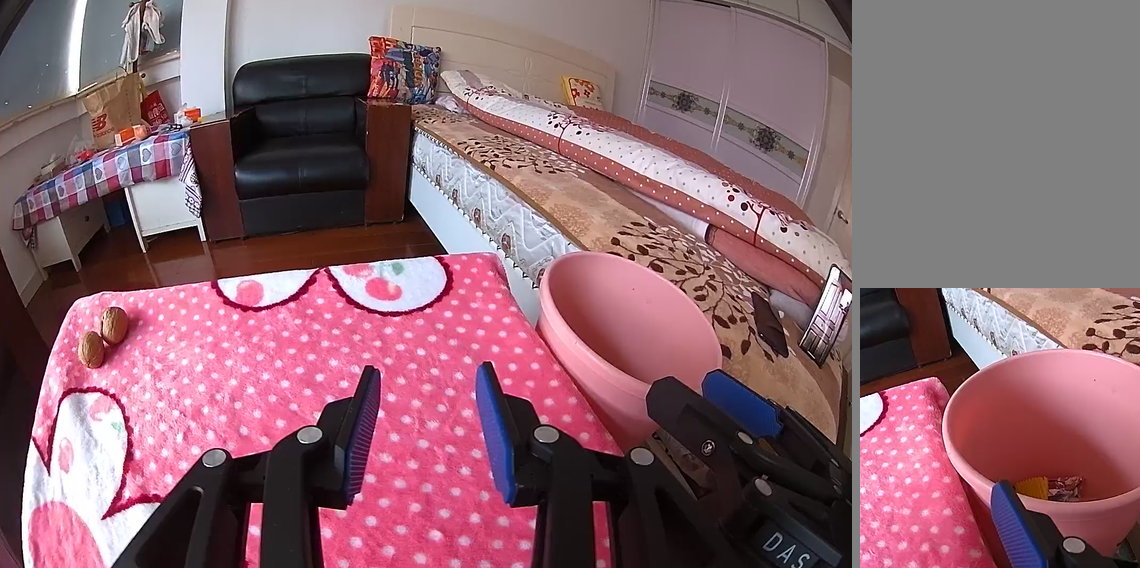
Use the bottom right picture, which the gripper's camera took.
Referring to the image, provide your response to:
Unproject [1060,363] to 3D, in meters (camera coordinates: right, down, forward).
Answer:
(0.073, -0.073, 0.353)

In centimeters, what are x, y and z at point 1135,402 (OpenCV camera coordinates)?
(15.5, -2.5, 32.0)

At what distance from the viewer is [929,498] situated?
237 millimetres

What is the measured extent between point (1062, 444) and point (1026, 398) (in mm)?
93

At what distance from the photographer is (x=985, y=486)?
0.206 meters

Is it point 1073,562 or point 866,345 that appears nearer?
point 1073,562

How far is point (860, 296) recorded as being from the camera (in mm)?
1428

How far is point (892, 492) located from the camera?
0.823 feet

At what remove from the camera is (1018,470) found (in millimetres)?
412

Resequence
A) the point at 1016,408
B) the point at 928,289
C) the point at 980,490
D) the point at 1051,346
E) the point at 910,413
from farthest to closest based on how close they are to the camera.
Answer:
the point at 928,289, the point at 1051,346, the point at 1016,408, the point at 910,413, the point at 980,490

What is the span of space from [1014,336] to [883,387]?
838 millimetres

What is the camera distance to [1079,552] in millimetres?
82

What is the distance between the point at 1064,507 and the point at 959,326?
117.3 cm

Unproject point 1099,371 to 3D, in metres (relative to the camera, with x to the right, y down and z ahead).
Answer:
(0.119, -0.063, 0.345)

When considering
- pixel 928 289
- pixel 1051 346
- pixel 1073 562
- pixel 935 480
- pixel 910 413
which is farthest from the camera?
pixel 928 289

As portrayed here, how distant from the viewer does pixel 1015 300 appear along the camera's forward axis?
2.067 ft

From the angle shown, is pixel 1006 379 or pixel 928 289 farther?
pixel 928 289

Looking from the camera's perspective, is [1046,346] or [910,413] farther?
[1046,346]

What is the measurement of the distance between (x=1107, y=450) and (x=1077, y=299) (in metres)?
0.311

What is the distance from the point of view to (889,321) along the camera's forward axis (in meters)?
1.227

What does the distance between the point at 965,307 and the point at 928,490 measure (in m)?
0.927

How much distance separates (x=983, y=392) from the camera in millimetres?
326

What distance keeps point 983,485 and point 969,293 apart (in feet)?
2.885
